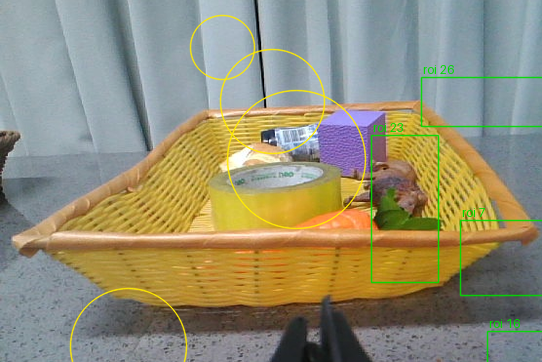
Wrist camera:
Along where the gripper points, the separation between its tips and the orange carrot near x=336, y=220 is 0.21 m.
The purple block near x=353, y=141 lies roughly 0.42 m from the fingertips.
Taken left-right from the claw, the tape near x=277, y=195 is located 0.03 m left.
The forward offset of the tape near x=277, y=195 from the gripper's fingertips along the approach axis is 0.24 m.
